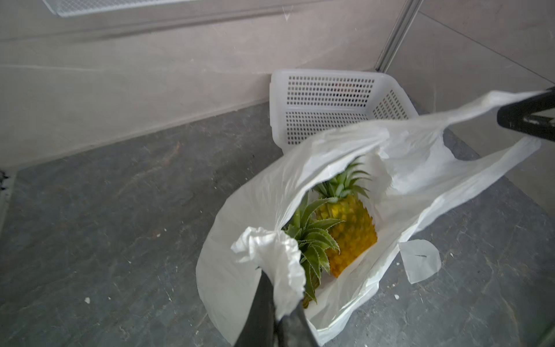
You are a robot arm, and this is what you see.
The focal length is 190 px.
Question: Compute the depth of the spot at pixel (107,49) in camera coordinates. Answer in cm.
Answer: About 38.0 centimeters.

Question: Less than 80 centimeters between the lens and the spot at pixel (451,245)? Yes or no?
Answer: Yes.

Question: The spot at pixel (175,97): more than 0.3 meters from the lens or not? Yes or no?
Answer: Yes.

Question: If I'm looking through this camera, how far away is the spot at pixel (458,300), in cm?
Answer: About 35.8 centimeters.

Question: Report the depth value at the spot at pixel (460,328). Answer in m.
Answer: About 0.335 meters.

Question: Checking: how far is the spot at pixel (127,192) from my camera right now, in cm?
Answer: About 42.9 centimeters.

